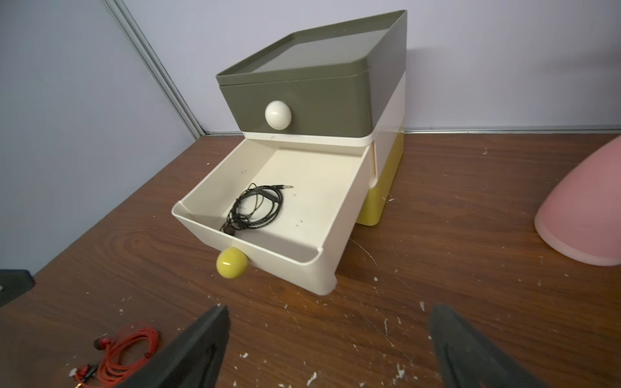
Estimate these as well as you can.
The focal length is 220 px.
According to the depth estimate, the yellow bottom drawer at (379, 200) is 31.8 cm from the camera.
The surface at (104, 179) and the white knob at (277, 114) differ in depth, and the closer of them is the white knob at (277, 114).
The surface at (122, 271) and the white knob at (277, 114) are 42.3 cm apart.
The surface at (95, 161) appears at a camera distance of 55.2 cm.
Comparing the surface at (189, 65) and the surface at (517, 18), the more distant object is the surface at (189, 65).
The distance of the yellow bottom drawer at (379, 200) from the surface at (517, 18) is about 33.3 cm.
